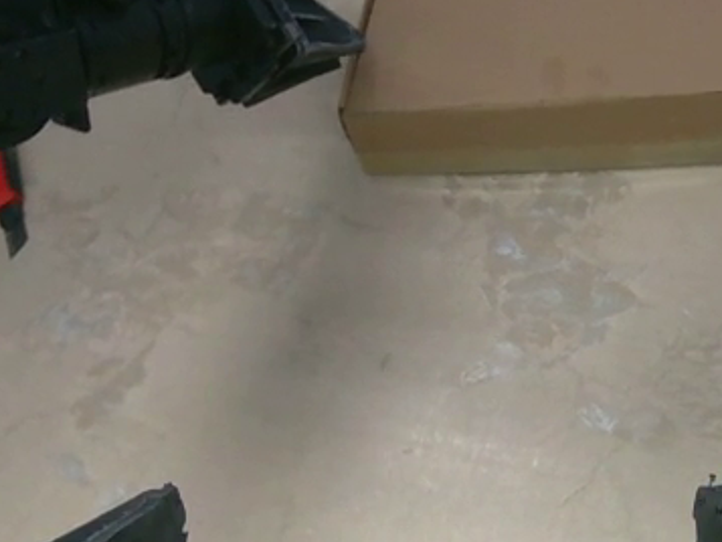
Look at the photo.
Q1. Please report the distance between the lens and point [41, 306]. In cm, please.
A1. about 67.4cm

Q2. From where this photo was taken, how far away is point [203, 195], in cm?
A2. about 68.0cm

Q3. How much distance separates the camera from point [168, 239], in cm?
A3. about 66.8cm

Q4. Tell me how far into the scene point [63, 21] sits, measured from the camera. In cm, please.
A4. about 41.8cm

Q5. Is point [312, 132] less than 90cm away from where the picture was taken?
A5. yes

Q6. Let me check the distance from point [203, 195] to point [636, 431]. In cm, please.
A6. about 37.0cm

